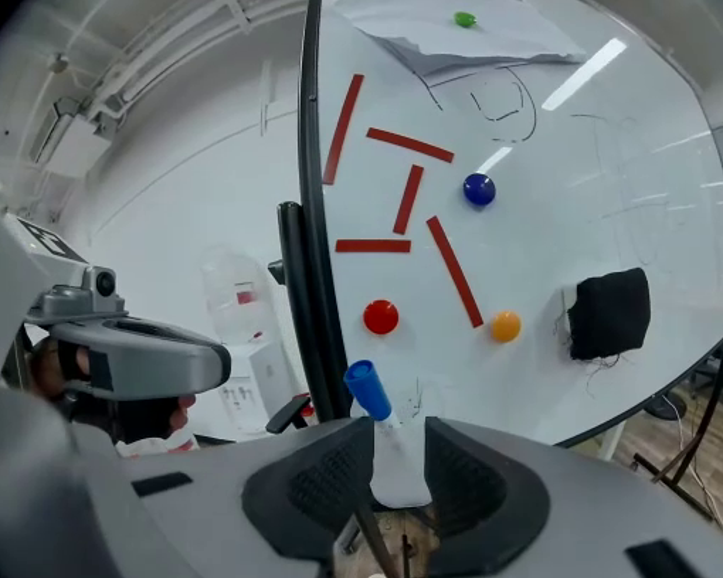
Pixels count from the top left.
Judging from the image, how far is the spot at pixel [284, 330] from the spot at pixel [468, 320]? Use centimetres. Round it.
roughly 117 centimetres
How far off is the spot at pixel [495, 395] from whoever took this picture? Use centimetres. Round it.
Looks like 17 centimetres.
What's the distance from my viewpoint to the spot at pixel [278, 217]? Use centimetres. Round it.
Depth: 18 centimetres.
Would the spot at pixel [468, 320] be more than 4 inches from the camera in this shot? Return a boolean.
true
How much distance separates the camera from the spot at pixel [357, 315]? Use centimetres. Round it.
About 19 centimetres.
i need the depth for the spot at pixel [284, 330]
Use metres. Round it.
Approximately 1.19 metres.
